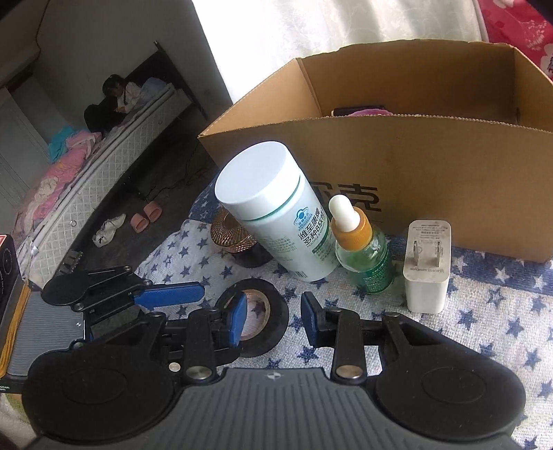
Physically, between the white bottle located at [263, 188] and the white plug adapter, the wider object is the white bottle.
Which way the white bottle moves to reach the white plug adapter, left or right in the image: right.
The vertical direction in the picture that takes the white plug adapter to the white bottle is up.
